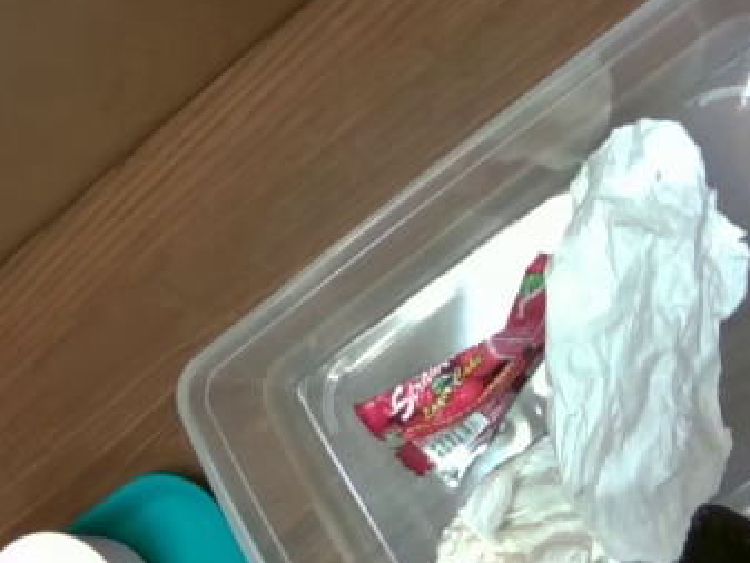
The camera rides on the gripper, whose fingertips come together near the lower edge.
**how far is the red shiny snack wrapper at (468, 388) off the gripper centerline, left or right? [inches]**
right: 2.4 in

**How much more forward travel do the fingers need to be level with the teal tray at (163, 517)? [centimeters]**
about 25.7 cm

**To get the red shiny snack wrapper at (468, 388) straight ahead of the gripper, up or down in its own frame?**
down

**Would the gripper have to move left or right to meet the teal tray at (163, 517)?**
left

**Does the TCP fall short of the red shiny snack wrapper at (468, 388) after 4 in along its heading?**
yes

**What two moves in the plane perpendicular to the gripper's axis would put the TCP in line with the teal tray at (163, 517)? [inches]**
left: 4.0 in, down: 9.3 in

